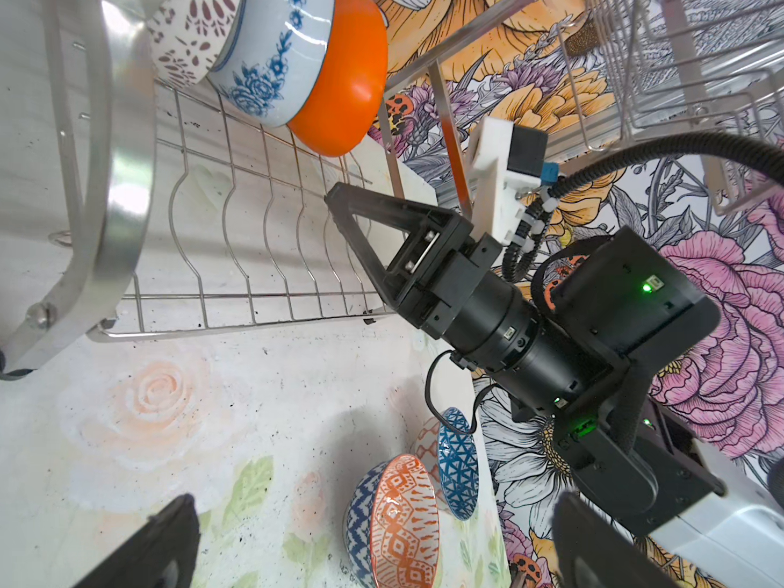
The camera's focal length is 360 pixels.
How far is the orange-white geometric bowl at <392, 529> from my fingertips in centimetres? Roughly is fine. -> approx. 31cm
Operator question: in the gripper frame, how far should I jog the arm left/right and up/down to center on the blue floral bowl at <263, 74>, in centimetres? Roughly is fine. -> left 6cm, then up 11cm
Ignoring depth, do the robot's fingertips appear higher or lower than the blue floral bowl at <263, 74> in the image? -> lower
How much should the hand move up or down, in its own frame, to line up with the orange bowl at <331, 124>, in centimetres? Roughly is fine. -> up 8cm
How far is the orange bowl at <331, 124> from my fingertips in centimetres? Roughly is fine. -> approx. 23cm
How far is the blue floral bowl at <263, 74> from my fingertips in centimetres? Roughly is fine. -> approx. 23cm
